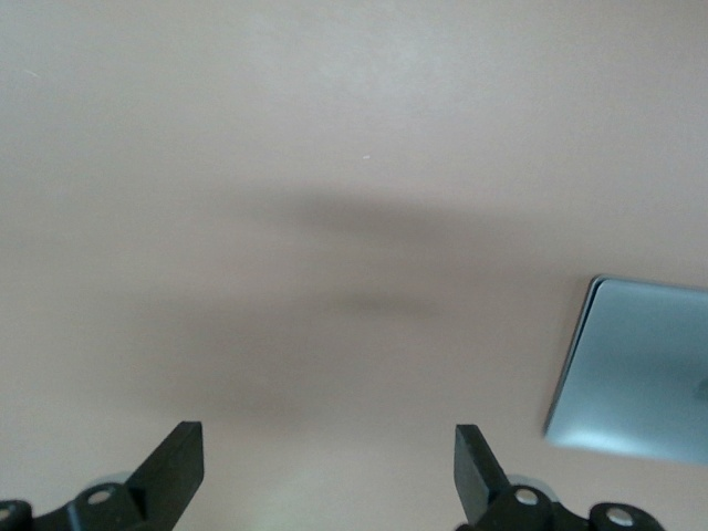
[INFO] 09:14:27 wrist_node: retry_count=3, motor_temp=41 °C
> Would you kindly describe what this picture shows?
Two black gripper fingers are open above a plain, pale surface with soft shadows, and a flat silver device that looks like a closed laptop lies partly in view at the right.
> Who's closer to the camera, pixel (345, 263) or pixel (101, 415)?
Pixel (345, 263).
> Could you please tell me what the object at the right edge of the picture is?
It is a flat, silvery device with rounded corners that looks like a closed laptop.
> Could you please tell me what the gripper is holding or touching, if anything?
Nothing; it's empty.
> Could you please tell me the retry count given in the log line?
The retry count in the log line is 3.
